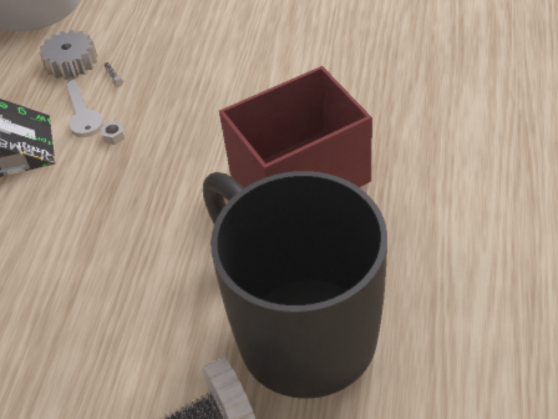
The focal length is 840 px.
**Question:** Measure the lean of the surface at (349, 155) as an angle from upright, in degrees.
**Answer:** 0°

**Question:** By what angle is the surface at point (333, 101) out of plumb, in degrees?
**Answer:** 0°

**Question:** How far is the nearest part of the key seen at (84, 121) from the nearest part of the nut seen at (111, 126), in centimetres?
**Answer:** 0.4 centimetres

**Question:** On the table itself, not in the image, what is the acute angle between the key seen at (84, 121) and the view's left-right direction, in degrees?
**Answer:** 70°

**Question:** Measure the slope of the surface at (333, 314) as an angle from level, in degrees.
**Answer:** 90°

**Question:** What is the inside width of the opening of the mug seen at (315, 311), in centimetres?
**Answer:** 7.2 centimetres

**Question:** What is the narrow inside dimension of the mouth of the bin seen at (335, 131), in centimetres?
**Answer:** 4.8 centimetres

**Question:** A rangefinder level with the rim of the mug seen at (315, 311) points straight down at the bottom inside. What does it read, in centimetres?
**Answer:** 8.0 centimetres

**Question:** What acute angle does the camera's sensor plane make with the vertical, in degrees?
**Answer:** 50°

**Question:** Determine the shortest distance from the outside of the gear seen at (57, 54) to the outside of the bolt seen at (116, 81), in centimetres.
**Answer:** 0.8 centimetres

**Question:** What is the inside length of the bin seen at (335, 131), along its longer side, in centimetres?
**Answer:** 6.3 centimetres

